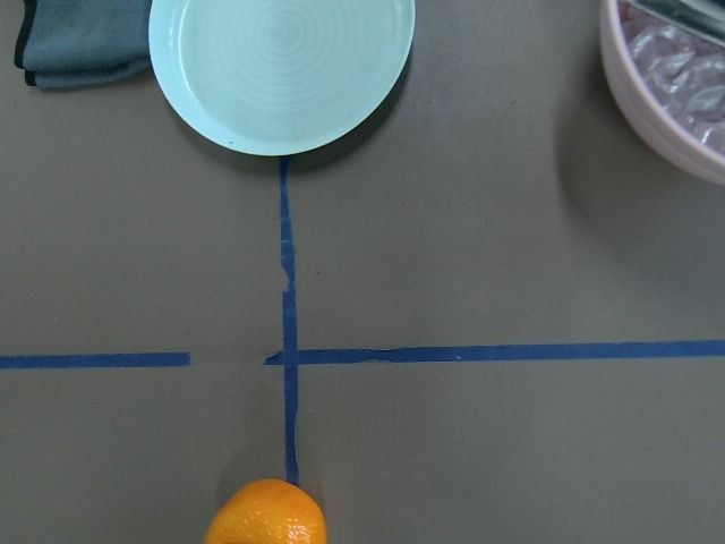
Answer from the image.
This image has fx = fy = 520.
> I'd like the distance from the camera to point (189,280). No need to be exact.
374 mm
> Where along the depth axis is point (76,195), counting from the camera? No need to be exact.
389 mm
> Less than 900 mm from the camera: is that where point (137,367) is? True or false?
true
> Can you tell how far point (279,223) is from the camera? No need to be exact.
368 mm
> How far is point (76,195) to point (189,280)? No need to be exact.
110 mm
